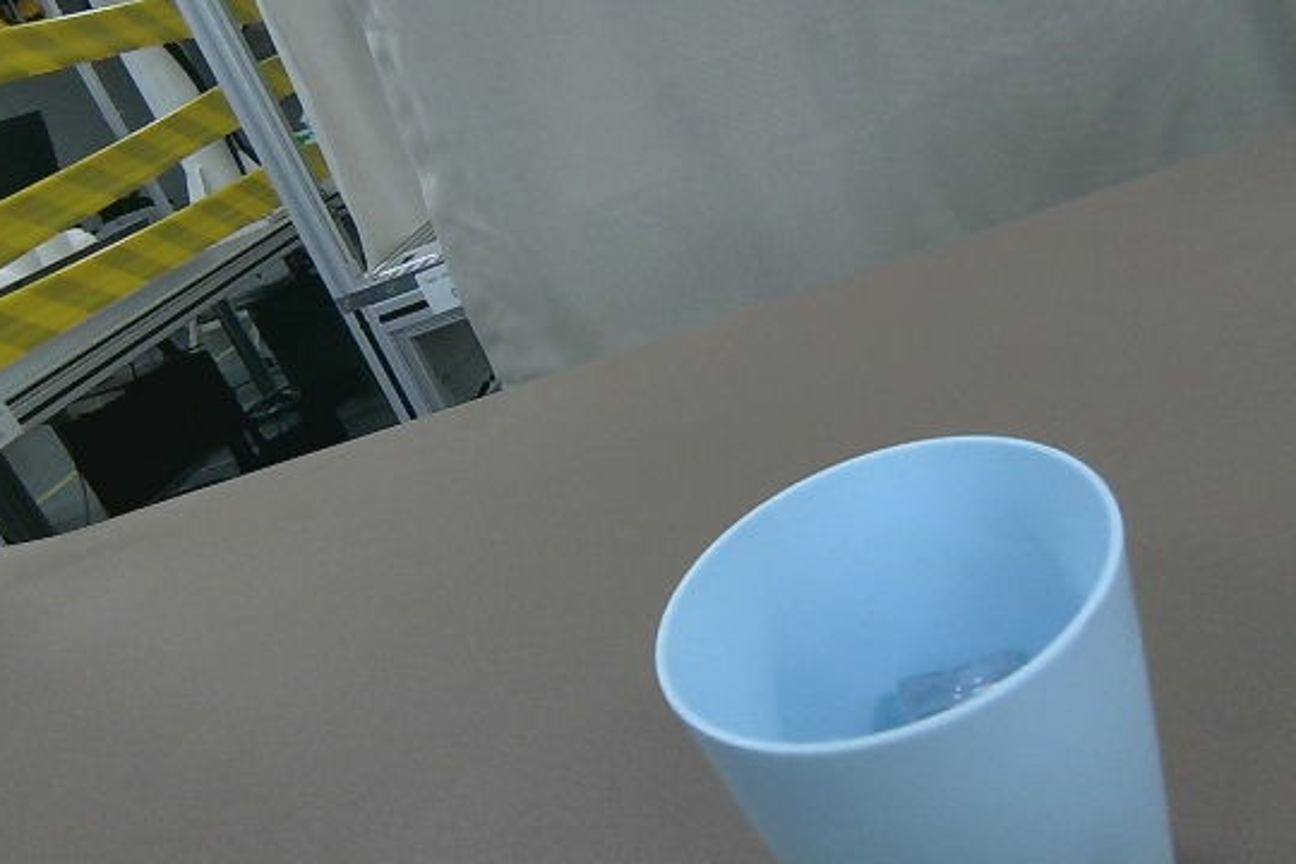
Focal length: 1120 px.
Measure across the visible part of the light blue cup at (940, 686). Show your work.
Actual size ~ 6.7 cm
Edges: (686, 724), (1142, 657)
Size in the image = sqrt((1142 - 686)**2 + (724 - 657)**2) = 461 px
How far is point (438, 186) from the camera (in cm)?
118.2
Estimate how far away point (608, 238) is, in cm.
118.1
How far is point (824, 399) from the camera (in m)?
0.450
